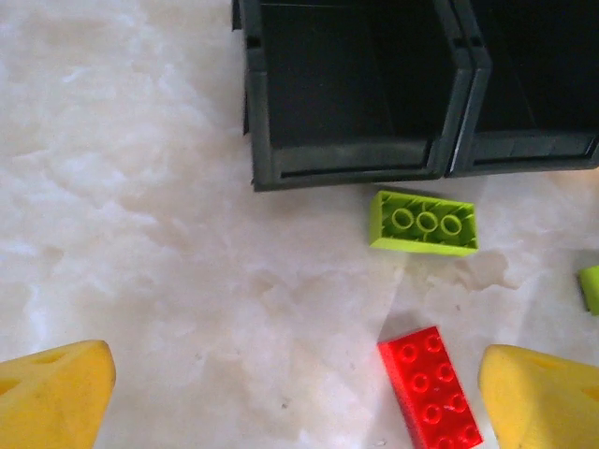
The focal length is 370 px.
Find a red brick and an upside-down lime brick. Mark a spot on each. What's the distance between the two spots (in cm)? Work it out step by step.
Red brick: at (430, 385), depth ≈ 19.5 cm
Upside-down lime brick: at (423, 222), depth ≈ 23.3 cm
Offset in the image plane ≈ 8.9 cm
Depth offset = 23.3 - 19.5 = 3.8 cm
Total distance = √(offset in the image plane² + depth offset²) = √(8.9² + 3.8²) = 9.7 cm
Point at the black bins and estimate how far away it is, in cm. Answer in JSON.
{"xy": [351, 94], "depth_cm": 27.4}
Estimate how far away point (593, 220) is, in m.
0.272
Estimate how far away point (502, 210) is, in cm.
26.3
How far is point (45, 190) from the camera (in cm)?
22.0
